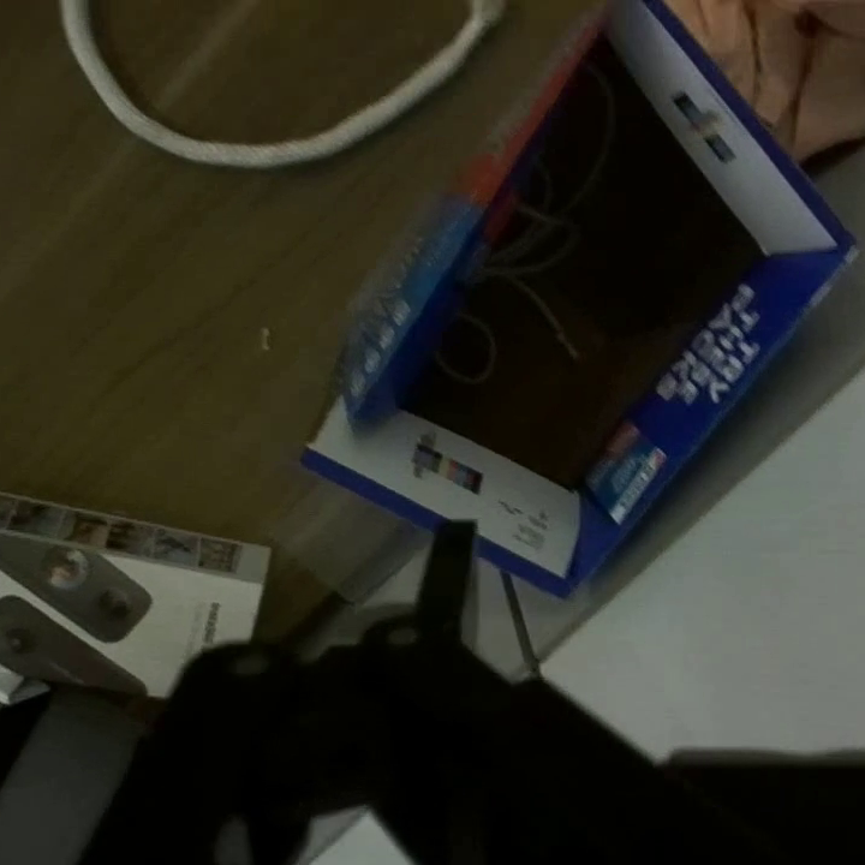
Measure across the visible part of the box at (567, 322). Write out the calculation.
Physical span ≈ 25.8 cm
Edges: (406, 517), (747, 107)
Span in the image = √((747 - 406)² + (517 - 107)²) = 533 px
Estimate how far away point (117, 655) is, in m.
0.64
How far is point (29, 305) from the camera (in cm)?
60.0
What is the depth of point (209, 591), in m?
0.63
